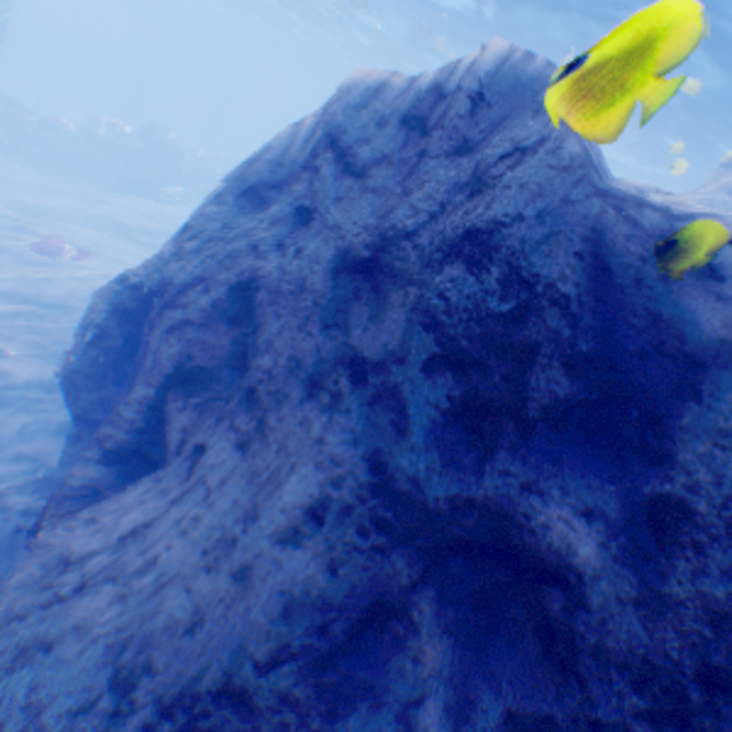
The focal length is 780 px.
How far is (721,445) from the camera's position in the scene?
4269mm

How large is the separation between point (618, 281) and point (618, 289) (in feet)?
0.15

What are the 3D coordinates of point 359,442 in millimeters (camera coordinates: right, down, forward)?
(2, 458, 5243)

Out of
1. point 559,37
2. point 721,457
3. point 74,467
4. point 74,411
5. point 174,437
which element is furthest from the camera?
point 559,37

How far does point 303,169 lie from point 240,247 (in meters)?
0.92

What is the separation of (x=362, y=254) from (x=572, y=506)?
7.37ft

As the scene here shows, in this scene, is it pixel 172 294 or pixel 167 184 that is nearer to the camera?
pixel 172 294

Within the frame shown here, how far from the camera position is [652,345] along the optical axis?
4692 millimetres

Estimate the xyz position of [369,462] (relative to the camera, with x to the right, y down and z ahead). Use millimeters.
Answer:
(65, 577, 5199)

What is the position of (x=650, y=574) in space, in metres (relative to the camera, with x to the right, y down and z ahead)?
(1.64, 1.17, 4.46)

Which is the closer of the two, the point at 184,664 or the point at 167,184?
the point at 184,664

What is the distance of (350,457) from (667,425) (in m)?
2.00

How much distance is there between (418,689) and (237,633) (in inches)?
43.6

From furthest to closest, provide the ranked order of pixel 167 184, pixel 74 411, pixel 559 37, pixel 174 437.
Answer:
pixel 167 184 → pixel 559 37 → pixel 74 411 → pixel 174 437

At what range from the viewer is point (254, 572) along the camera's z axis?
5.12m

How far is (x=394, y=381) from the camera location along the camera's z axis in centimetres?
517

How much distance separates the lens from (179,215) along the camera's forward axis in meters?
33.6

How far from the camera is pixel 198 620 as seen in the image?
16.9 ft

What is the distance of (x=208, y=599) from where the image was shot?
5.17 metres

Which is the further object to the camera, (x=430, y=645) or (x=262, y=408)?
(x=262, y=408)

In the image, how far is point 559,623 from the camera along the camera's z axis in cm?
468

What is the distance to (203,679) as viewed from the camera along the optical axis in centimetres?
511

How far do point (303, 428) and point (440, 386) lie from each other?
0.99 metres
